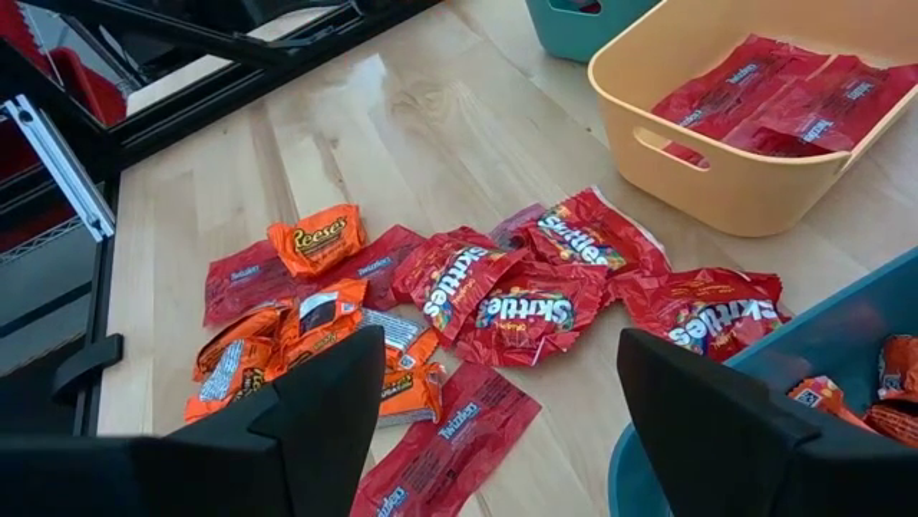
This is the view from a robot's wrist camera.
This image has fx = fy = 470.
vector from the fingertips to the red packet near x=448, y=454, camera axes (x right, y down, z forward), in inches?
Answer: [-0.7, 3.3, 5.3]
